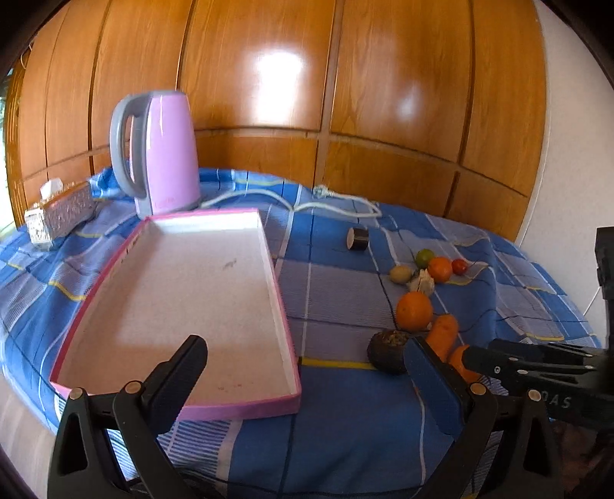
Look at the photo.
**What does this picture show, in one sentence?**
Black robotic grippers reach over a table with a blue patterned cloth that holds a pink-rimmed tray, a lilac kettle, a tissue box and assorted fruit and vegetables, with glossy wooden panelling behind.

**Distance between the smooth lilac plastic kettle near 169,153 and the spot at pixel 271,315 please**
approx. 33.4 centimetres

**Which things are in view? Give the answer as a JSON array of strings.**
["lilac kettle", "pink-rimmed tray", "tissue box", "white cable", "blue patterned tablecloth", "orange round fruits", "dark round fruit or vegetable", "carrot-like orange item", "garlic-like white bulb", "small brown potato-like item", "small green round item", "small red round item", "small black cylindrical item", "black robotic grippers", "wooden panelling"]

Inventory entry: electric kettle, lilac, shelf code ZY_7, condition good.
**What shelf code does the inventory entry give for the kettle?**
ZY_7

